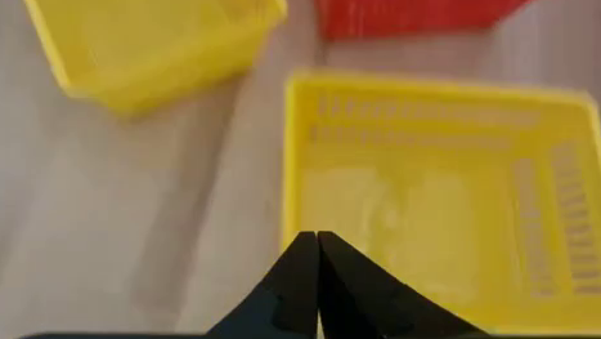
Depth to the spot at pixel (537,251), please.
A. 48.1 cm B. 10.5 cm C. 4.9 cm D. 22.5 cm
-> D.
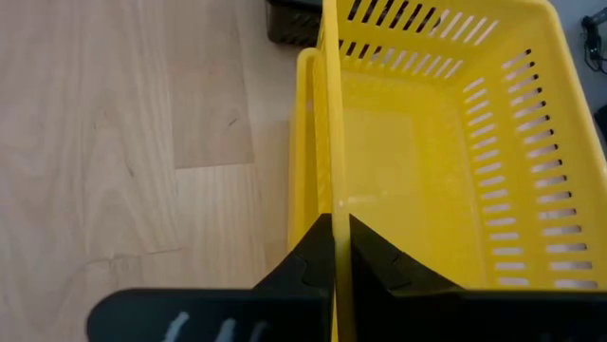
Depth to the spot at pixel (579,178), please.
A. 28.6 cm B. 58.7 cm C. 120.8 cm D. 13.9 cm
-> D.
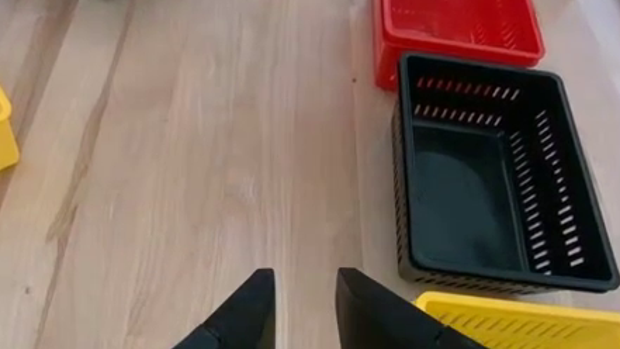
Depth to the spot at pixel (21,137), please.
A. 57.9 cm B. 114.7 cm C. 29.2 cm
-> C.
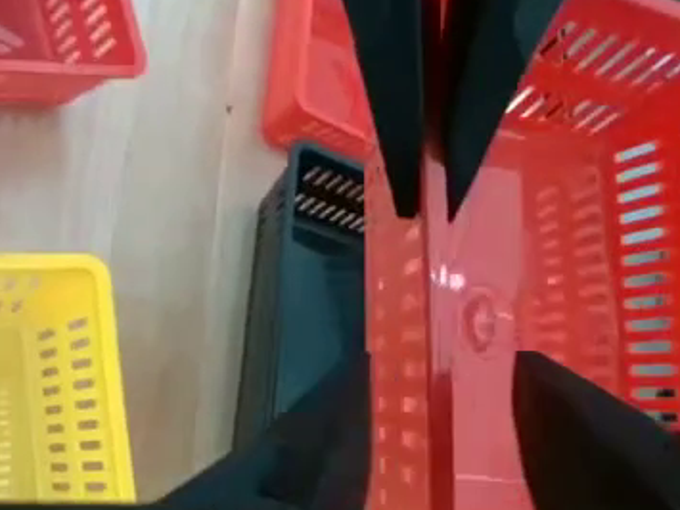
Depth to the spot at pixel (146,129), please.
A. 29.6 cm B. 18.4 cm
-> A.
